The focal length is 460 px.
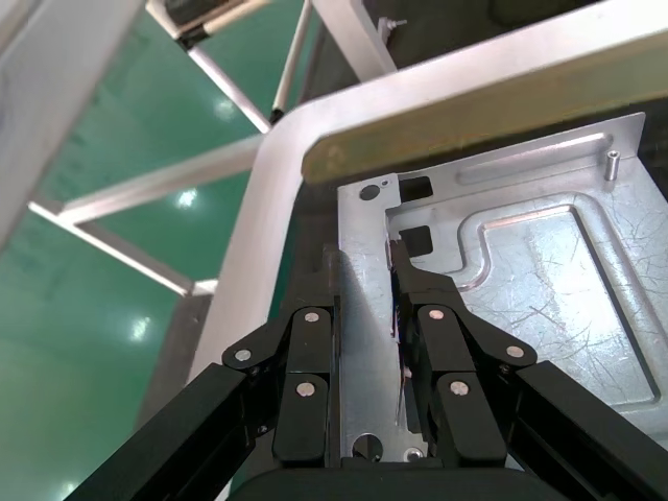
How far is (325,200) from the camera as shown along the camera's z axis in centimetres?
28.4

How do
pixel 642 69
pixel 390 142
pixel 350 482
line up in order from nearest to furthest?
pixel 350 482
pixel 642 69
pixel 390 142

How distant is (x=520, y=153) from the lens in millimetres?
203

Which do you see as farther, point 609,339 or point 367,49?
point 367,49

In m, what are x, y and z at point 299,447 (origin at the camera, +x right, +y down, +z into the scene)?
(-0.006, 0.035, 0.080)

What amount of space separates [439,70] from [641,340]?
256 mm

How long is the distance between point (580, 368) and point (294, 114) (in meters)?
0.345

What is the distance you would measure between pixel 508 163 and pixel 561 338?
8.2 cm

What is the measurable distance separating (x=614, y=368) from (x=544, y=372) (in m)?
0.078

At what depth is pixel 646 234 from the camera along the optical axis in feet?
0.589

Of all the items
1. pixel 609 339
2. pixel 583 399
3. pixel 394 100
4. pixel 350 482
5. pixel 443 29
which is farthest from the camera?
pixel 443 29

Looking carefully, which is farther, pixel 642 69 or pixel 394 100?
pixel 394 100

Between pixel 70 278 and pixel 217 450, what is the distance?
3.270ft

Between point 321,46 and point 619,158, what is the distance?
1140 millimetres

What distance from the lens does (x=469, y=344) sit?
11.5cm

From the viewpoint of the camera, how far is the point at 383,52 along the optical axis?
42.1 cm

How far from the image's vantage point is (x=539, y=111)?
233 millimetres

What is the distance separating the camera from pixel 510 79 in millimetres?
254

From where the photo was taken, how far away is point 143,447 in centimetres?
8.2

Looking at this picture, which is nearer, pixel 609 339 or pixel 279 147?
pixel 609 339

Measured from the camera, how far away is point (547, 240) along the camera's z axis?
7.46 inches

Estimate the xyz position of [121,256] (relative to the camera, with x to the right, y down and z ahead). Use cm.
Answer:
(-40.7, 1.1, 87.1)

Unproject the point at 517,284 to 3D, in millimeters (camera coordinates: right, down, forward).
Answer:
(74, 14, 182)
